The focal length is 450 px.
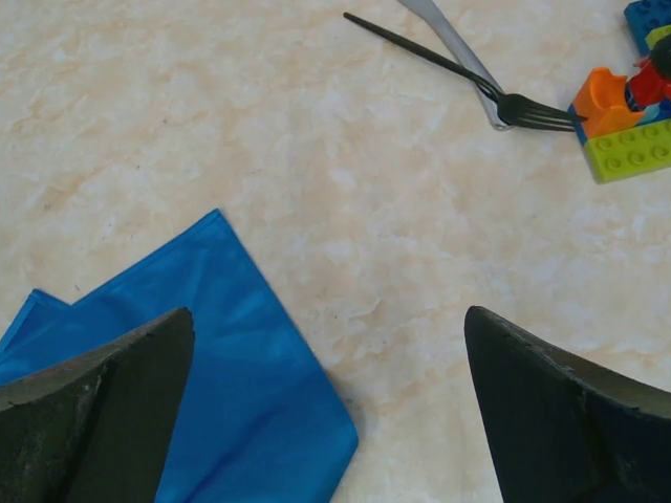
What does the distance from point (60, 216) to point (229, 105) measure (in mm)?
173

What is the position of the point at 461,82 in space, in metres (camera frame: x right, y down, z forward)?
(0.100, -0.135, 0.359)

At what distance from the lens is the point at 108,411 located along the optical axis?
0.304 ft

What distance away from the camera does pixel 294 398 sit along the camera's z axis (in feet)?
1.020

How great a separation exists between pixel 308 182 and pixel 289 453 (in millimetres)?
196

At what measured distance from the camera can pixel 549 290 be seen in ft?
0.993

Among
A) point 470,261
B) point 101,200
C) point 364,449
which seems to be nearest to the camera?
point 364,449

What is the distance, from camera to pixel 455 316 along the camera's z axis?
1.011 feet

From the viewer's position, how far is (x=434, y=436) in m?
0.289

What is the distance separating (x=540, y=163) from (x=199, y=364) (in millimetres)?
288

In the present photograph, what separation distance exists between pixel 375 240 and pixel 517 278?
0.102 m

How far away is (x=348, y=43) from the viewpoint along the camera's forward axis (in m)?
0.388

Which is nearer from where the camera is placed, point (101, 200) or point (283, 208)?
point (283, 208)

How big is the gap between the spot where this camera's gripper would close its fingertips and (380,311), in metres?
0.174

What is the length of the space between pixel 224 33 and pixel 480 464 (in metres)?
0.407

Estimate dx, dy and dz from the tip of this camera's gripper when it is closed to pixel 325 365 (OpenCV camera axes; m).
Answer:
(-0.005, 0.057, 0.165)

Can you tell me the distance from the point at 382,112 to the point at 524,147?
0.112m

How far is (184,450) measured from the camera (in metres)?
0.314

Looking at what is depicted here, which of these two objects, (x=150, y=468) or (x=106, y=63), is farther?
(x=106, y=63)

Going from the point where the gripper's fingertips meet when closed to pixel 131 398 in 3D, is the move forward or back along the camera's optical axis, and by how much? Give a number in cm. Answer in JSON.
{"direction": "back", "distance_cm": 4.6}

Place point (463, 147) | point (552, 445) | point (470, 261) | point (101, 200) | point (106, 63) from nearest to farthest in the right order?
point (552, 445) < point (470, 261) < point (463, 147) < point (101, 200) < point (106, 63)

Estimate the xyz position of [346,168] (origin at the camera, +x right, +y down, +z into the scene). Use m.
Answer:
(0.009, -0.065, 0.354)

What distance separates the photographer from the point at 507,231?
319mm

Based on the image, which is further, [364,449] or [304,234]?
[304,234]

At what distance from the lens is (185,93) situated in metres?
0.402

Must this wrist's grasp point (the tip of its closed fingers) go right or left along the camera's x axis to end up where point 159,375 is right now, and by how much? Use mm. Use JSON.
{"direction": "left", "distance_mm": 44}

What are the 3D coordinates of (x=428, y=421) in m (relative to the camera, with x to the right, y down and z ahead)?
(0.060, 0.111, 0.292)
